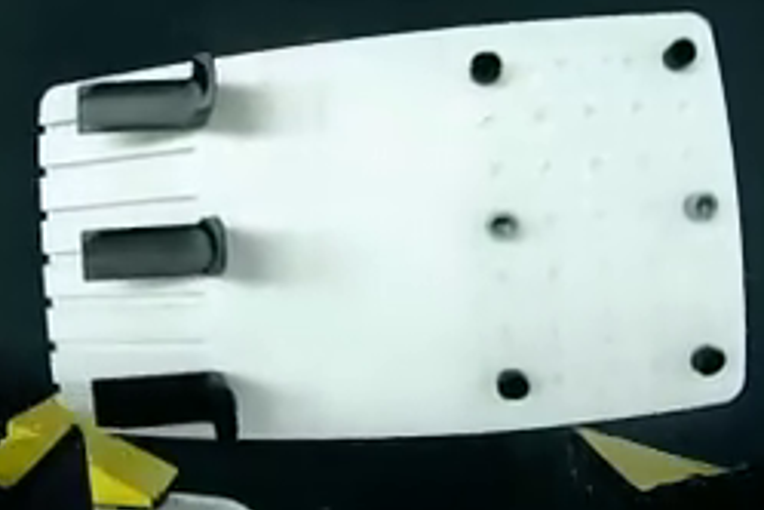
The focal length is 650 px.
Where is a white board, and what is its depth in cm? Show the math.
Position in the image: (369, 311)
Opposite edges: (373, 42), (408, 434)
Size in the image = √((408 - 373)² + (434 - 42)²) = 394 px
True size ≈ 15.6 cm
Depth = focal length · true size / size in the image = 650 · 15.6 / 394 = 25.7 cm
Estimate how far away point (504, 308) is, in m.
0.237
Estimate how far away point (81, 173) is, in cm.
27.5
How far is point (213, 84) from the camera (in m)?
0.229
